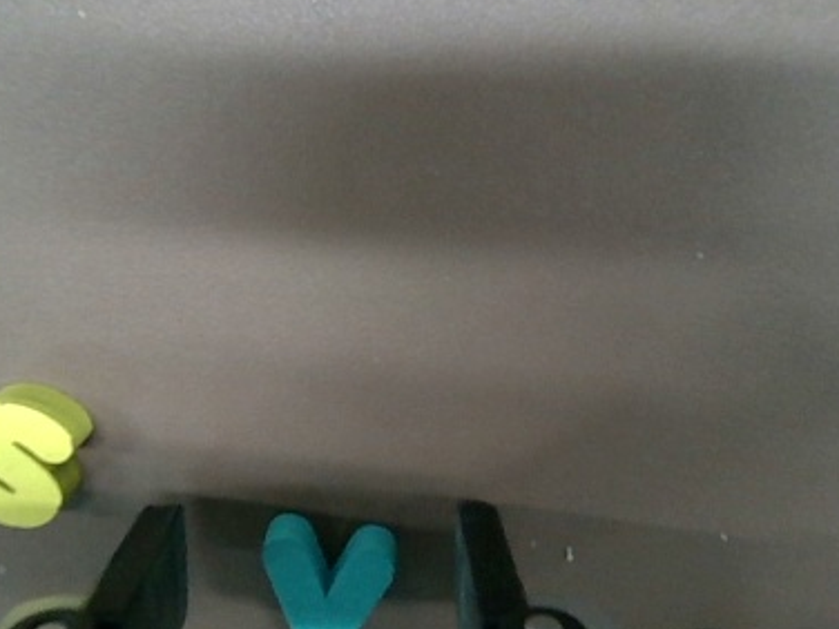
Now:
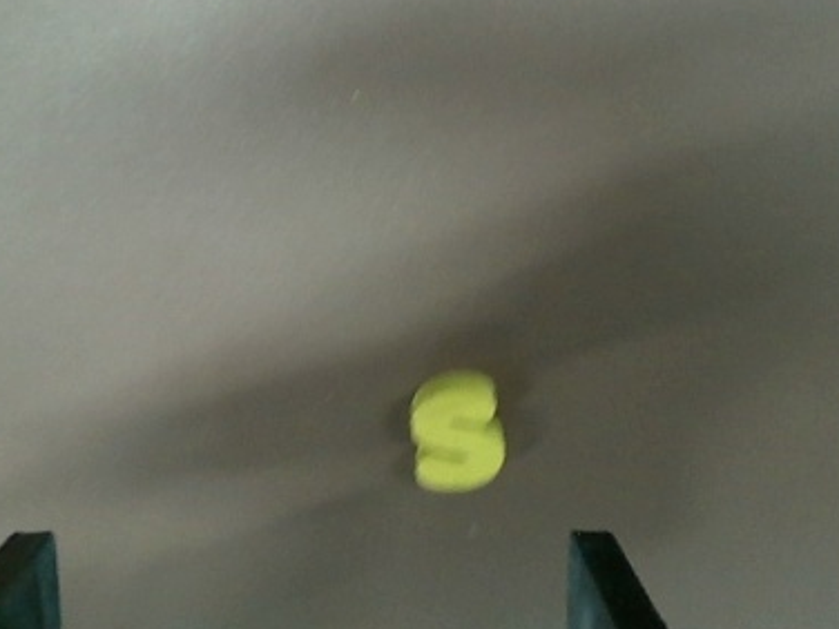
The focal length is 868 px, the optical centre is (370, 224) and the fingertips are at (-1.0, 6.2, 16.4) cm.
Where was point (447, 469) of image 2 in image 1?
out of view
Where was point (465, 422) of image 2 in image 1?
[30, 449]
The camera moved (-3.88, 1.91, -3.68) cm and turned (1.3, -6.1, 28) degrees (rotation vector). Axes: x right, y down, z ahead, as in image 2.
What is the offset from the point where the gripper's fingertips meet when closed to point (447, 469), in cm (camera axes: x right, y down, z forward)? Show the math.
Match in image 1: out of view, so can't triangulate
Depth: about 19.5 cm
Right of the camera = (x - centre x) * depth / focal length = (447 - 370) * 19.5 / 868 = 1.7 cm
Down from the camera = (y - centre y) * depth / focal length = (469 - 224) * 19.5 / 868 = 5.5 cm
Offset = (right, down, depth) - fingertips = (1.7, 5.5, 19.5) - (-1.0, 6.2, 16.4) = (2.7, -0.7, 3.1) cm
Would closing now pinch that exact spot? no
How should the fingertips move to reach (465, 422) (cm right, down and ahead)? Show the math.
Match in image 1: (30, 449)
Lens distortion: small
Corrected for the turn = (30, 449) rotated by (-1.3, 6.1, -28) degrees = (272, 572)
Parallax in x = 272 - 465 = -193 px
Pixels from centre = 272 - 370 = -98 px
Depth = (focal length * move right - pixels from centre * move ahead) / parallax = (868 * (-3.88) - (-98) * (-3.68)) / (-193) = (-3367.84 - 360.64) / (-193) = -3728.48 / (-193) = 19.3 cm
Right of the camera = (x - centre x) * depth / focal length = (465 - 370) * 19.3 / 868 = 2.1 cm
Down from the camera = (y - centre y) * depth / focal length = (422 - 224) * 19.3 / 868 = 4.4 cm
Offset = (right, down, depth) - fingertips = (2.1, 4.4, 19.3) - (-1.0, 6.2, 16.4) = (3.1, -1.8, 2.9) cm
Would closing now pinch that exact spot? no
